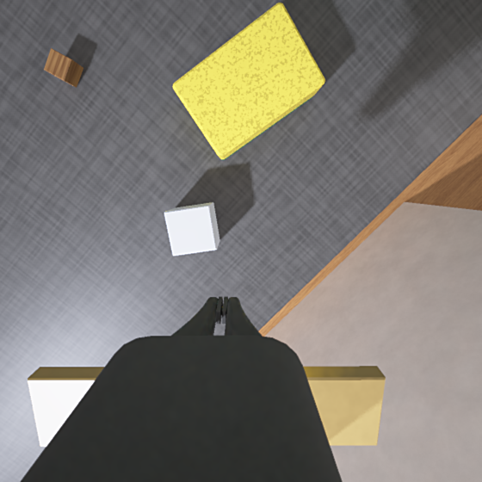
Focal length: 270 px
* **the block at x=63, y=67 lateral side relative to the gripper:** left
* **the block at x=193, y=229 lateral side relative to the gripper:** left
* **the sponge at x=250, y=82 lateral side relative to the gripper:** right
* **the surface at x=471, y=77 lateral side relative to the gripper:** right
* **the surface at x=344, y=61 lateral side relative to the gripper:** right
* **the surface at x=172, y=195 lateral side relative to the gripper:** left
